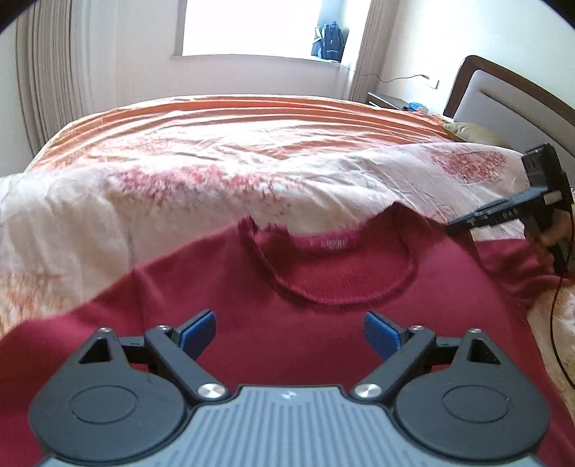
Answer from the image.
**Where along the depth axis is the dark red knit sweater near (323,323), counting from the camera? [centimetres] Leave out the unit.**
19.4

**Find an orange striped cover. Give the pixel, then the depth in centimetres.**
(251,111), 84.2 cm

